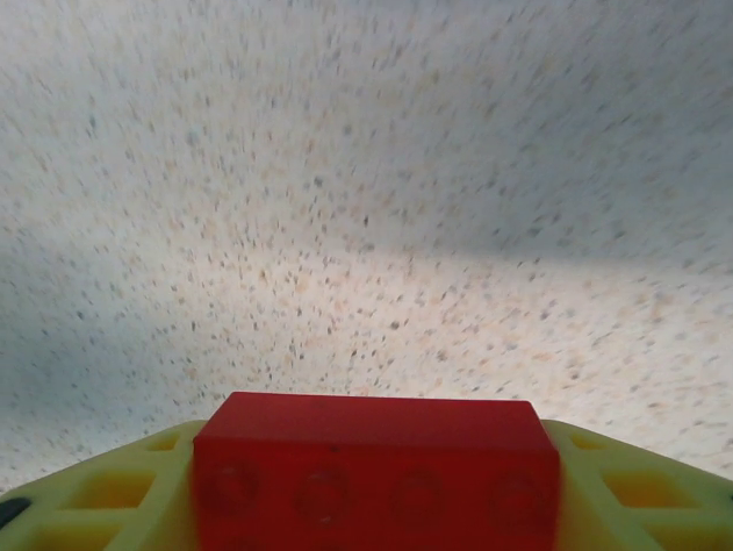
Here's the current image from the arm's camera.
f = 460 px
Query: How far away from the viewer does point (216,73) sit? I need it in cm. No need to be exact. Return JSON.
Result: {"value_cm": 22}
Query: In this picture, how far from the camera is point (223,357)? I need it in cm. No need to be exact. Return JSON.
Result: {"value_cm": 23}
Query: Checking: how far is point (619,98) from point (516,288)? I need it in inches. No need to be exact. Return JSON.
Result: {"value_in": 3}
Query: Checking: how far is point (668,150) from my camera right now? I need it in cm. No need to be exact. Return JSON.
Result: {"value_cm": 17}
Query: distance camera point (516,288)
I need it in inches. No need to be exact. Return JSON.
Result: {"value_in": 7}
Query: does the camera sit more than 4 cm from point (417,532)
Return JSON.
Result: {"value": true}
